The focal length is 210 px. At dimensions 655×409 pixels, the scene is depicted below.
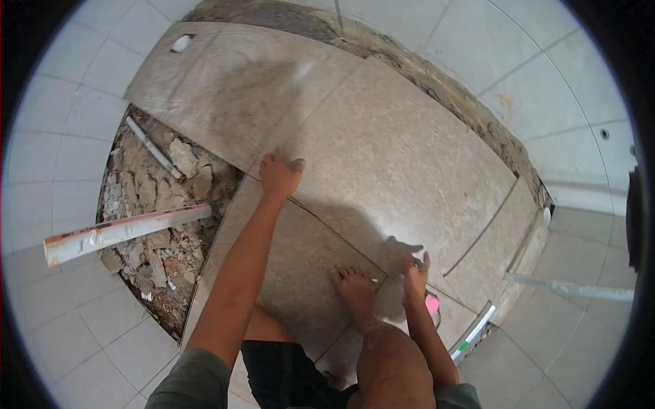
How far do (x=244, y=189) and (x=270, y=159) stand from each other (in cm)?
15.9

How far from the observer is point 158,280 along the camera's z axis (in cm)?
82.7

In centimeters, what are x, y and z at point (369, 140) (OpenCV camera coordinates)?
(12.6, -21.4, 52.8)

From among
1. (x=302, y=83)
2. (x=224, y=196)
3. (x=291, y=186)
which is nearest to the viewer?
(x=291, y=186)

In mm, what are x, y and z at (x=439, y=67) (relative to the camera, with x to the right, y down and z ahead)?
(423, -555, 521)

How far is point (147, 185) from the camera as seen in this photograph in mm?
683

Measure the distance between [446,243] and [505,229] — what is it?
0.267m

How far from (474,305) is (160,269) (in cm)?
138.7

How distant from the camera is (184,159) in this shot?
0.691m

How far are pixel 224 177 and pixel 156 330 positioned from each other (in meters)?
0.895

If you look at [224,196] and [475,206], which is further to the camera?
[224,196]

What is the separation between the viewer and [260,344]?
48.2 centimetres

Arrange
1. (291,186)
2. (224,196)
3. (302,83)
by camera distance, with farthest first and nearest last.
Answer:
1. (224,196)
2. (302,83)
3. (291,186)

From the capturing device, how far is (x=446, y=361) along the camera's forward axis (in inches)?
11.66

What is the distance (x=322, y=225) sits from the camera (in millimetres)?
568

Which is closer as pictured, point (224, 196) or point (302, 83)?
point (302, 83)

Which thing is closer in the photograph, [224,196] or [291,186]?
[291,186]

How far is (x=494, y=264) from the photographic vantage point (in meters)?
0.533

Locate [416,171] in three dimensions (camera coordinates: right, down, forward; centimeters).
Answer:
(25.9, -13.5, 52.9)

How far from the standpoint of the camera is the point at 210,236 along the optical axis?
0.737 m

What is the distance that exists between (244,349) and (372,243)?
18.80 inches

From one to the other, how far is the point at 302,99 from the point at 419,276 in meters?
0.553

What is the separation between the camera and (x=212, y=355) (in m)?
0.186
